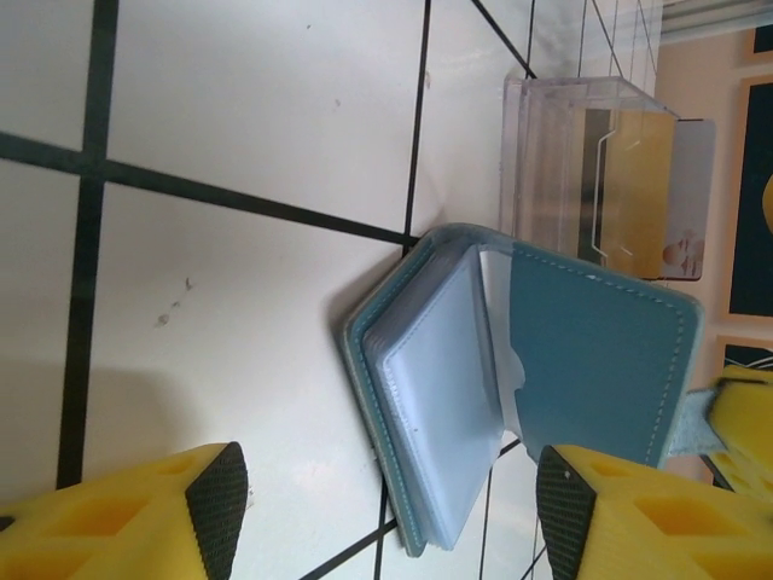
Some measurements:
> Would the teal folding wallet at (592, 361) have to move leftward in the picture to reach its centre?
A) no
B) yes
B) yes
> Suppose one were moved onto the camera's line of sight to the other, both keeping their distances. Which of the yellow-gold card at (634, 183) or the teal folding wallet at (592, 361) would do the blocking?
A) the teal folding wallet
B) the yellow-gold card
A) the teal folding wallet
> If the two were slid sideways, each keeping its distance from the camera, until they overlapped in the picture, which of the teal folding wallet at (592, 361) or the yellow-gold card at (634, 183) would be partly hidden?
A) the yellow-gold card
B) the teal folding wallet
A) the yellow-gold card
